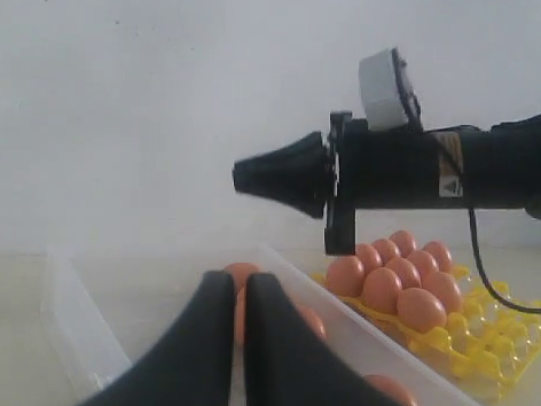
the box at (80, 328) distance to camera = 516 mm
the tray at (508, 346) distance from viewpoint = 609 mm
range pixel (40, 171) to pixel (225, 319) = 577 mm
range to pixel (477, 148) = 365 mm
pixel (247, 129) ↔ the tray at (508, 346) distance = 371 mm
